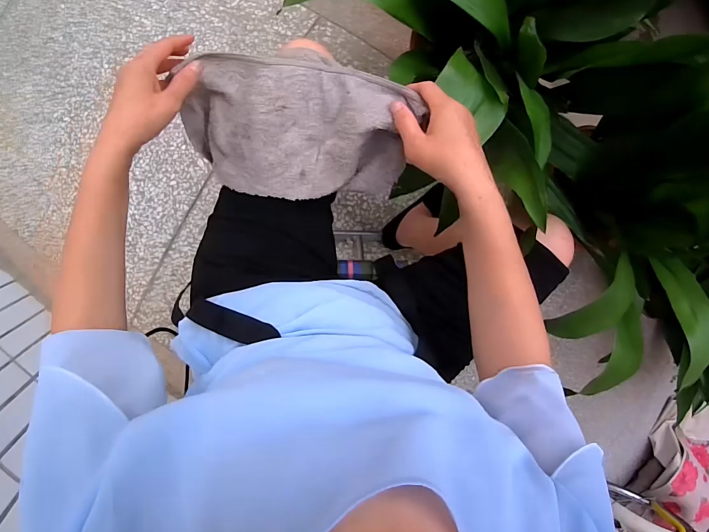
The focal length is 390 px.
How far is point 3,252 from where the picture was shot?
0.713 m

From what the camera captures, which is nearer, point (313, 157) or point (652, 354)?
point (313, 157)

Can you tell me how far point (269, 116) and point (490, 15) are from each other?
13.45 inches

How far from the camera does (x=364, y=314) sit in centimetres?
42.9

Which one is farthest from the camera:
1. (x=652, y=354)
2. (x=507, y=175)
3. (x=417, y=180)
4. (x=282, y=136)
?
(x=652, y=354)

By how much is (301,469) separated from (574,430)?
9.34 inches

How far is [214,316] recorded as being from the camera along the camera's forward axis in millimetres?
415

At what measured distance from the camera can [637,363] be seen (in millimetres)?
526

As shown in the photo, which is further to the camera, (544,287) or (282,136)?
(544,287)

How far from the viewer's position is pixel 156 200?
2.623 feet

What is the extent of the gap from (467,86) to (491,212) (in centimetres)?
17.2

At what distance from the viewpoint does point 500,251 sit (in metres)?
0.329

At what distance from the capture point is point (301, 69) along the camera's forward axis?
35.5 cm

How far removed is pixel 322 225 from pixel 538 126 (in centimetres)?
29.6

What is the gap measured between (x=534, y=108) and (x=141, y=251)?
0.854m

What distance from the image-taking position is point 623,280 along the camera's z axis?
1.527ft

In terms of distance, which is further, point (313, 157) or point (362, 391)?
point (313, 157)

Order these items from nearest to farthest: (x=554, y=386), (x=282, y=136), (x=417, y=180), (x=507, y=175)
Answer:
(x=554, y=386) < (x=282, y=136) < (x=507, y=175) < (x=417, y=180)

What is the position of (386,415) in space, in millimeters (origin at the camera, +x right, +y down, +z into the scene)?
(19, 87, 214)

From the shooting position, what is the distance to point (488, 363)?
36.6cm

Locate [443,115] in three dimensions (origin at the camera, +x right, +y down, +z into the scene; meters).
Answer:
(0.084, -0.136, 0.332)

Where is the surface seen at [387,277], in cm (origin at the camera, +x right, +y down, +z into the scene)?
(4.6, 1.7, 55.1)

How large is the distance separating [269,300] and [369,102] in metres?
0.236
